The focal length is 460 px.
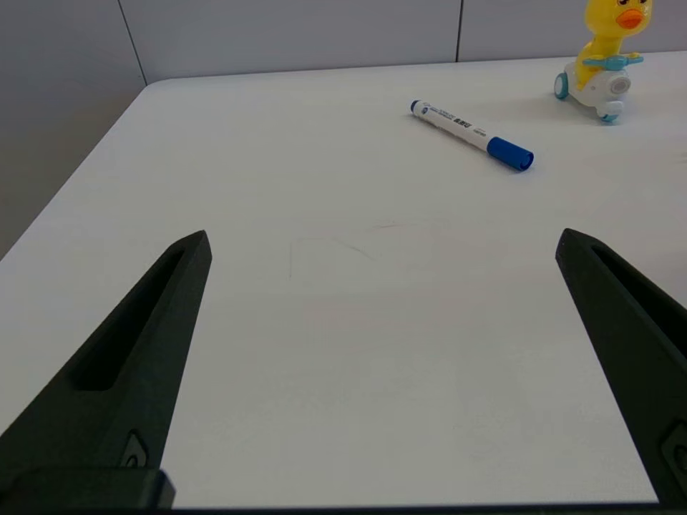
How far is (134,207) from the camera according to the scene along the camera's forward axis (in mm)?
376

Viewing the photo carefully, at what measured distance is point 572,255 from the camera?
0.11m

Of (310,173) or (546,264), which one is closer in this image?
(546,264)

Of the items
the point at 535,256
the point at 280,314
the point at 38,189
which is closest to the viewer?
the point at 280,314

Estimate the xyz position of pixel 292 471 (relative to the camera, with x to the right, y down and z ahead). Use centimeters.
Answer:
(-2.3, 9.5, 20.2)

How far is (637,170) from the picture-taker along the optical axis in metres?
0.37

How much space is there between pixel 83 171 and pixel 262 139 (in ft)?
0.55

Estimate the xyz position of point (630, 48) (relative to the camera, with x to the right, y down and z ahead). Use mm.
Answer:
(367, -268, 579)

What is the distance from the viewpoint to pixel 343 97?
52.3cm

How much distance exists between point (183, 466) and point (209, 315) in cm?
9.2

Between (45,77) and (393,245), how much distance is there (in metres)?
0.56

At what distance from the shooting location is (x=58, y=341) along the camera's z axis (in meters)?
0.27

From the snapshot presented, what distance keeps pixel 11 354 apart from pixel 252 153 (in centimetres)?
25.1

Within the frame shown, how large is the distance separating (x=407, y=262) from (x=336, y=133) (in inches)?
8.04

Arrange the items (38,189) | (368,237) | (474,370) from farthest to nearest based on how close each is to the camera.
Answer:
(38,189) → (368,237) → (474,370)

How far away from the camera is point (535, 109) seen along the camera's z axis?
0.47 m

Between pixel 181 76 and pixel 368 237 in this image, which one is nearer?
pixel 368 237

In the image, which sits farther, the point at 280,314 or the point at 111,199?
the point at 111,199

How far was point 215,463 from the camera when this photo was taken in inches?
8.19

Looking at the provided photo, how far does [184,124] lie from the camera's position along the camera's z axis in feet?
1.62

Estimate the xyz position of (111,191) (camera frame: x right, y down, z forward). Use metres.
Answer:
(-0.198, -0.057, 0.399)

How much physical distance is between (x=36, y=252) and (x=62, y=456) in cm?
33.5

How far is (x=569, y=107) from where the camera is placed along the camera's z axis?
0.47 meters
